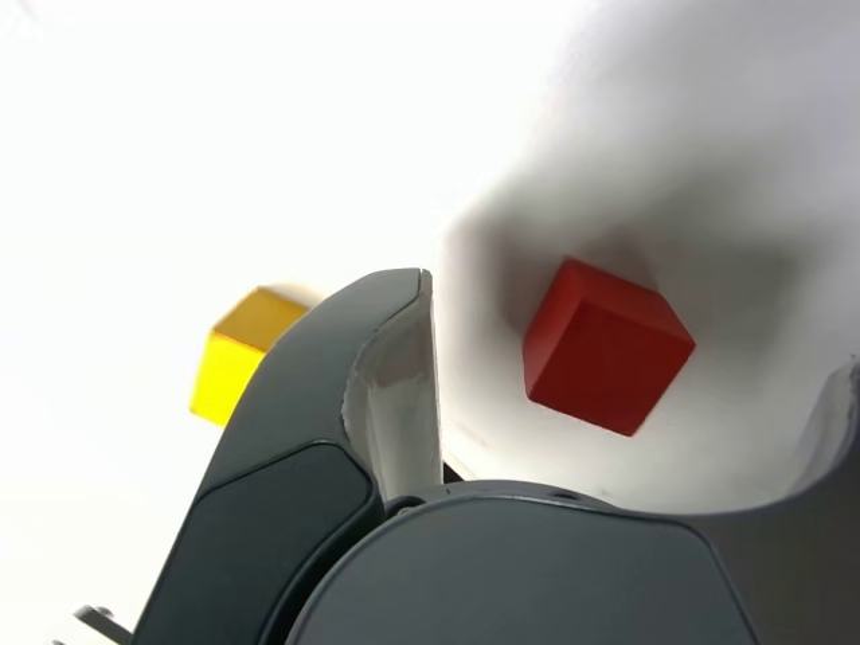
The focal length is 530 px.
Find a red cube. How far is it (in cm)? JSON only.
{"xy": [608, 346], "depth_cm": 16.6}
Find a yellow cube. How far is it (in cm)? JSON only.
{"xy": [249, 329], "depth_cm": 19.1}
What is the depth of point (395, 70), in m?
0.174
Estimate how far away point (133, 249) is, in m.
0.216
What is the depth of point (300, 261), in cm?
20.9
